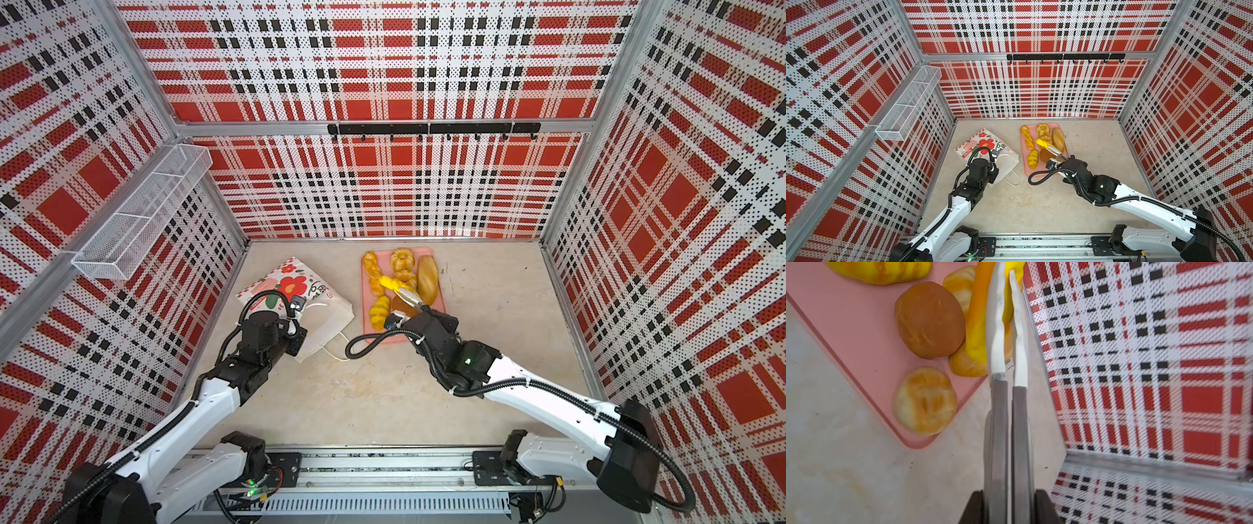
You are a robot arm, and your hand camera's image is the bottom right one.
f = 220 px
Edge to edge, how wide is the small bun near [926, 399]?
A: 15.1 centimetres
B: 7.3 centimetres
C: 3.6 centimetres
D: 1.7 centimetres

B

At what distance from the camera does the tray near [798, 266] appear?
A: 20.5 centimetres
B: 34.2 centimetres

A

